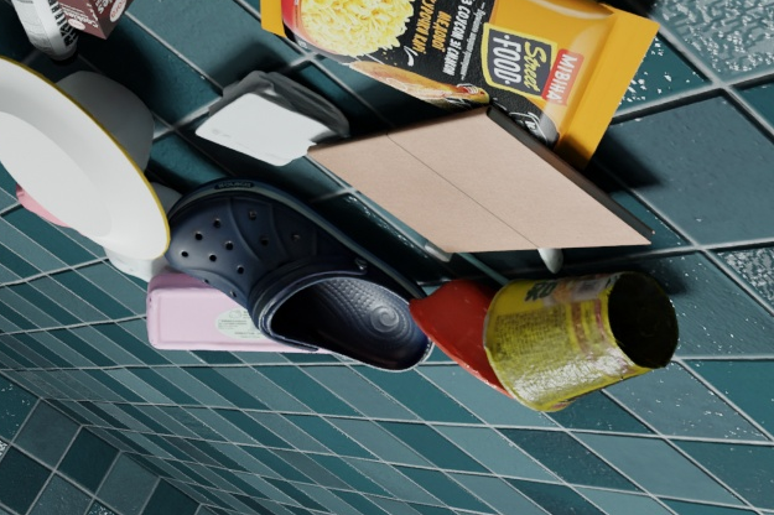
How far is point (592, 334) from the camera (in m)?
0.754
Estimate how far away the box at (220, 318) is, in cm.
110.9
